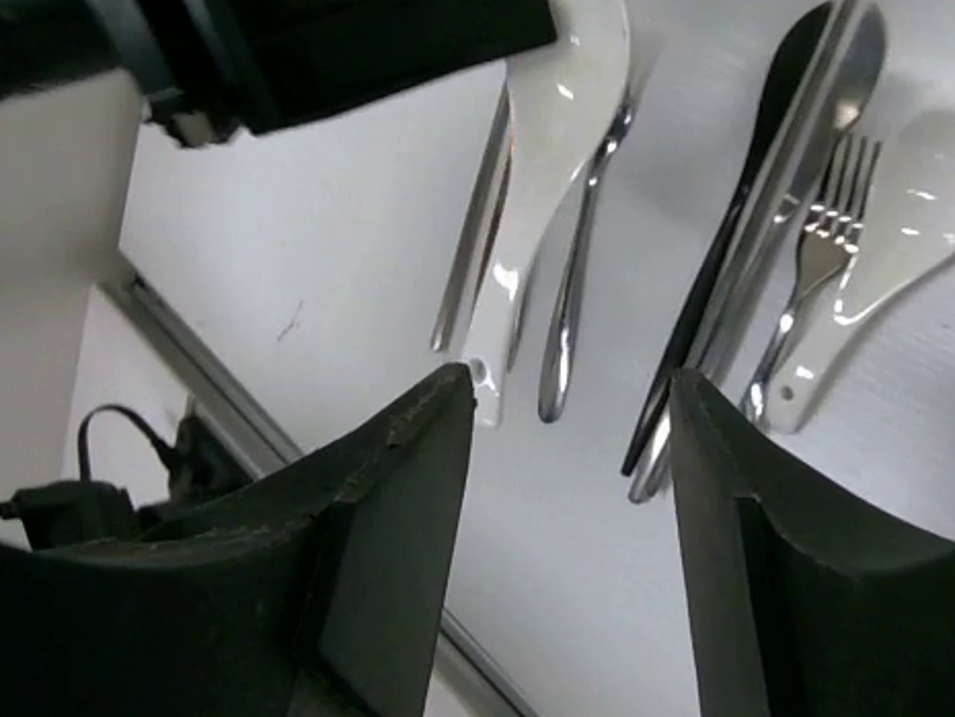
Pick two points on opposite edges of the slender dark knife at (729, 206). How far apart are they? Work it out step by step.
Real size ≈ 20.8 cm
Opposite edges: (622, 465), (813, 8)
Apparent size = √((813 - 622)² + (465 - 8)²) = 495 px
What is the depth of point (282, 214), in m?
0.530
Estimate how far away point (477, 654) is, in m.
0.427
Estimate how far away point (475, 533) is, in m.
0.424
